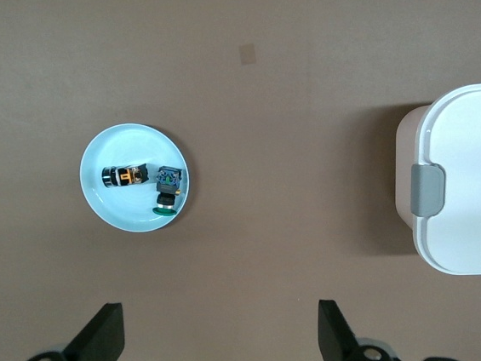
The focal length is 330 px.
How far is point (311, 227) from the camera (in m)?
0.569
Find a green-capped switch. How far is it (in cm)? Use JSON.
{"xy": [166, 193], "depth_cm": 54.1}
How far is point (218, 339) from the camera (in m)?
0.624
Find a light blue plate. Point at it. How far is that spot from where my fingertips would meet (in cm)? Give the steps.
Where the fingertips would meet: pixel (222, 308), depth: about 16.4 cm
Light blue plate: pixel (109, 209), depth: about 57.3 cm
Forward = object depth - fingertip depth = 57.3 - 16.4 = 40.9 cm
Right of the fingertips: about -22.4 cm
Down from the fingertips: about -1.6 cm
Straight-line distance = sqrt(forward^2 + right^2 + down^2) = sqrt(40.9^2 + (-22.4)^2 + (-1.6)^2) = 46.7 cm
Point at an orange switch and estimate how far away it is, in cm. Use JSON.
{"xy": [123, 175], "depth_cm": 52.8}
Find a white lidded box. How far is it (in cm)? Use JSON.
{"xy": [471, 200], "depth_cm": 39.4}
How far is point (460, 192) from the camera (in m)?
0.393
